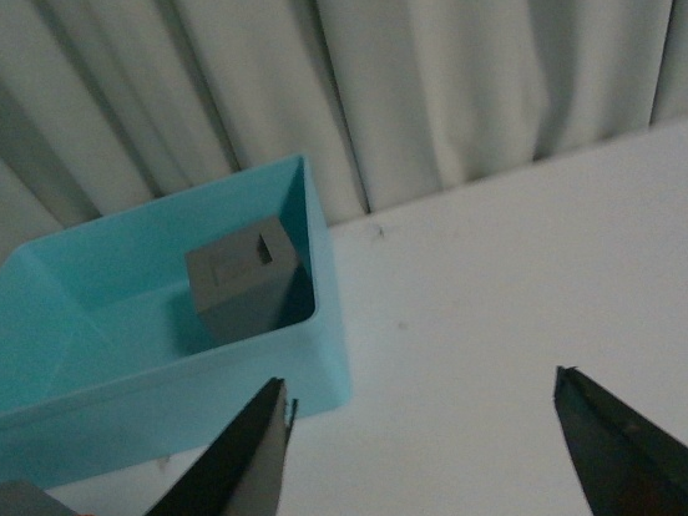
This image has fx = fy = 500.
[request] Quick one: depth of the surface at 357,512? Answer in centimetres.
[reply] 31.5
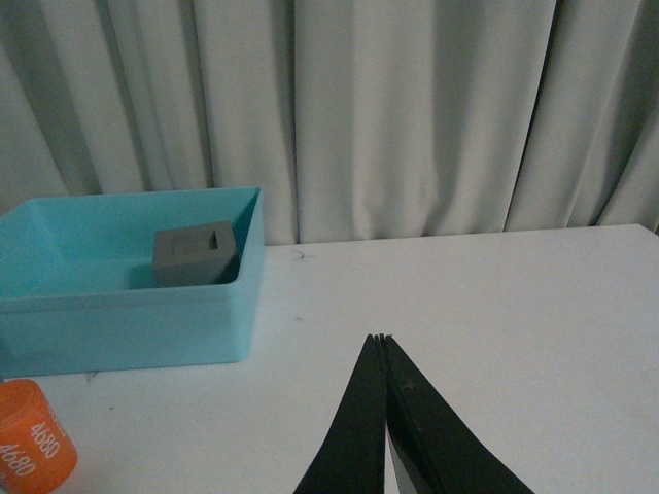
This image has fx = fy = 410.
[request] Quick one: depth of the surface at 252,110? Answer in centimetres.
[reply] 51.5
